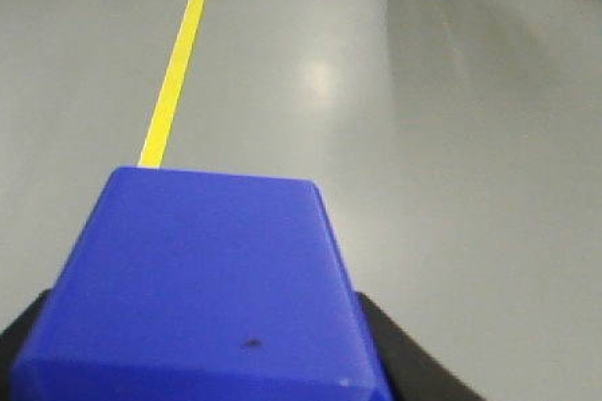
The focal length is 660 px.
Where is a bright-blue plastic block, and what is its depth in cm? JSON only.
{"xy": [200, 278], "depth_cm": 9.9}
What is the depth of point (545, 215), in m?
1.611
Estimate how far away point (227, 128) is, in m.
1.803
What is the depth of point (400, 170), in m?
1.705
